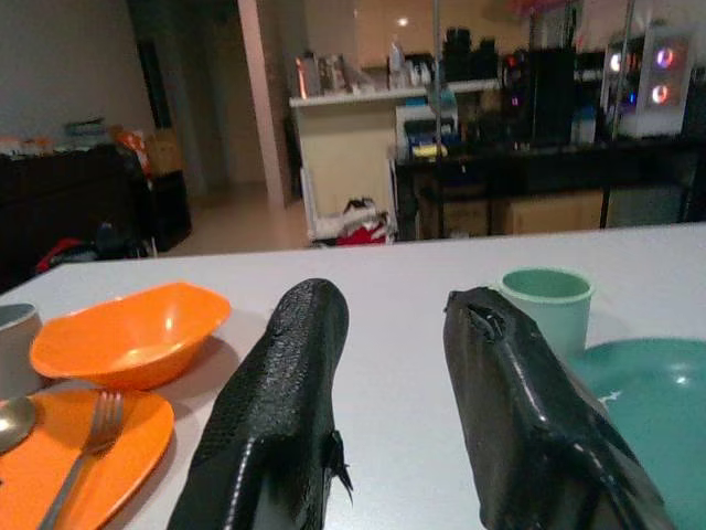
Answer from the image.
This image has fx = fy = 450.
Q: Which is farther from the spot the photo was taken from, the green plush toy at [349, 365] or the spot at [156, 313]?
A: green plush toy not found
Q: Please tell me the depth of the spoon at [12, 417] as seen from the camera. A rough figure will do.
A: 40 cm
